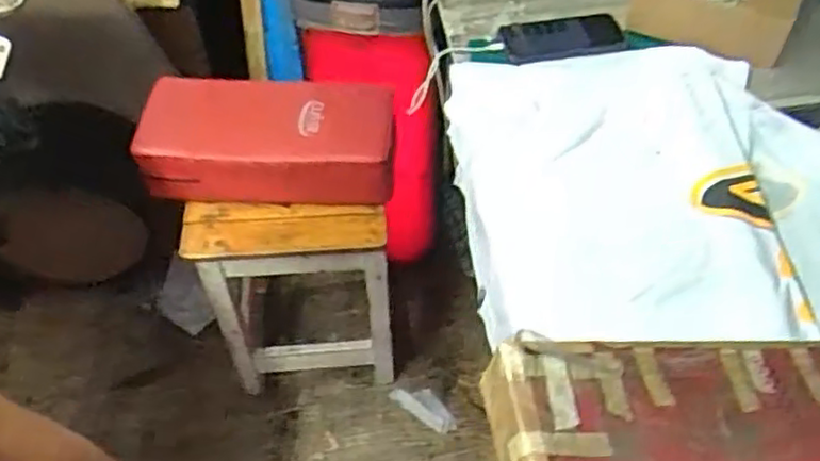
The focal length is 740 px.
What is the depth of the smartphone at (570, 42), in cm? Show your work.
Edge pixels: (502, 47), (623, 32)
Physical size across the view: about 16.3 cm
Size in pixels = sqrt((623 - 502)^2 + (47 - 32)^2) = 122 px
Distance = focal length * physical size / size in pixels = 740 * 16.3 / 122 = 98.9 cm
